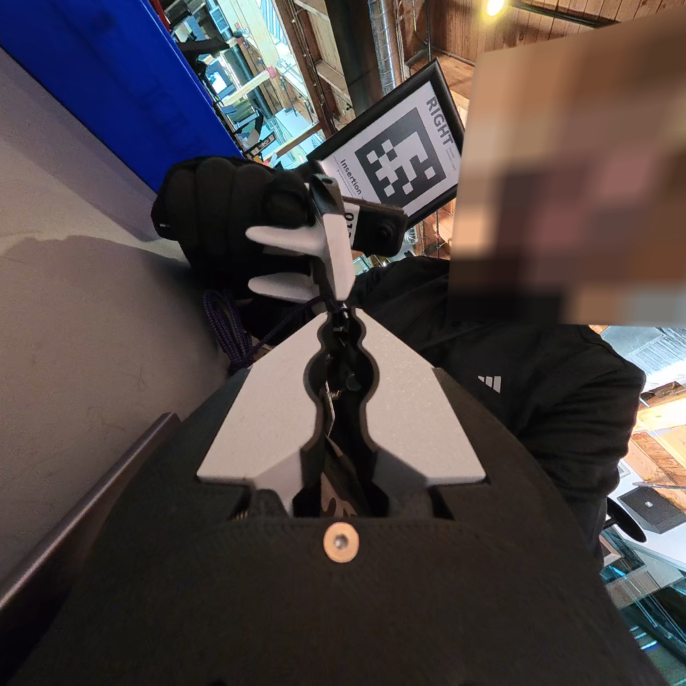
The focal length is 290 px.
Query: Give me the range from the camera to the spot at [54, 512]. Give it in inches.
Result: 3.7 inches.
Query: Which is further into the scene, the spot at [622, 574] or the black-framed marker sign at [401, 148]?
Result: The spot at [622, 574].
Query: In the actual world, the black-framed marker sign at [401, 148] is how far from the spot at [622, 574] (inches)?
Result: 272.3 inches.
